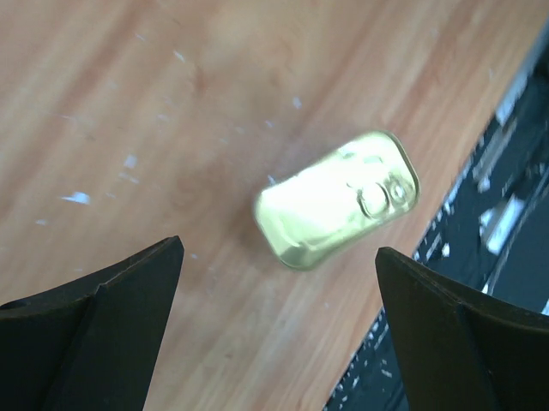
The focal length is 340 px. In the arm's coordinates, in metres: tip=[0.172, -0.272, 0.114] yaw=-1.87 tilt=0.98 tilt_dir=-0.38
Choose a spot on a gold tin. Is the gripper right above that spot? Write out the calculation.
Gold tin: at (363, 186)
Going straight down, the gripper lands at: (263, 247)
Error right in the image ≈ 0.056 m
Error up in the image ≈ 0.039 m
Image right, in the arm's axes = (cos(yaw), sin(yaw)) = (cos(-1.87), sin(-1.87)) = (-0.295, -0.956)
Image up, in the arm's axes = (-sin(yaw), cos(yaw)) = (0.956, -0.295)
Move = error right × image right + error up × image up = 0.056 × (-0.295, -0.956) + 0.039 × (0.956, -0.295) = (0.021, -0.065) m
New position = tip + move = (0.172, -0.272) + (0.021, -0.065) = (0.193, -0.337) m
Distance to move = √(0.021² + (-0.065)²) = 0.068 m
Lined up (within 0.02 m)? 0.068 ≥ 0.02, so no
